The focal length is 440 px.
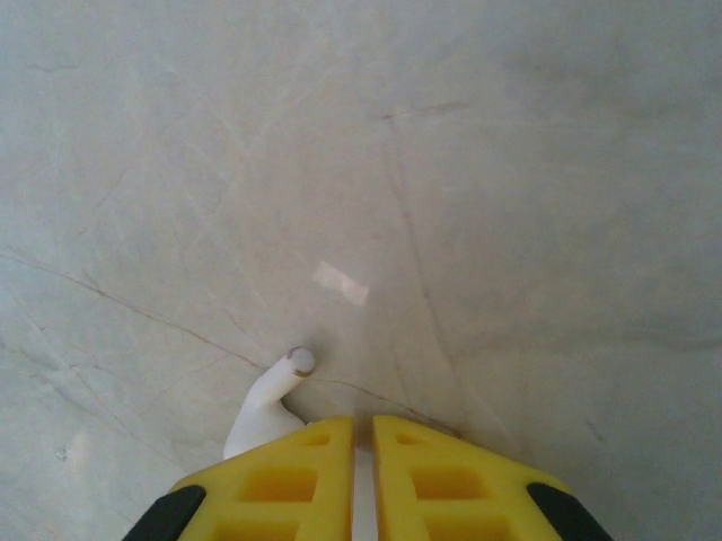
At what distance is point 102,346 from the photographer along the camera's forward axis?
126 mm

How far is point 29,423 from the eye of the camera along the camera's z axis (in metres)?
0.17

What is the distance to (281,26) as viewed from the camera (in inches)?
2.72

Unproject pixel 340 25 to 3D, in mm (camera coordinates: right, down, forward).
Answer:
(-2, -37, 65)

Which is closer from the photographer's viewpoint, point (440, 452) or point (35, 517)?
point (440, 452)

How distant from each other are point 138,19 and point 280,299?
5.8 cm

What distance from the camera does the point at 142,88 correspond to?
0.280 ft

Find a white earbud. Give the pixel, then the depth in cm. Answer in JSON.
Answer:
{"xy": [269, 402], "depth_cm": 9.8}

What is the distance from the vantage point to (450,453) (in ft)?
0.24

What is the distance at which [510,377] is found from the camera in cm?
7.5

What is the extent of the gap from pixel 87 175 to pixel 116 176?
0.40 inches

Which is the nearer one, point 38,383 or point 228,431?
point 228,431

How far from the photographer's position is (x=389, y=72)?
65 mm

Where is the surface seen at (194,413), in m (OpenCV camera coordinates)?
(-0.043, 0.038, 0.118)

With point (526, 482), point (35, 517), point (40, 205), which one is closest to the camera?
point (526, 482)

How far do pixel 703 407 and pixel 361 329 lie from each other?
2.12 inches

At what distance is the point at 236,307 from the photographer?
0.10 metres

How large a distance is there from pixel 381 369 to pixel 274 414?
0.03 m
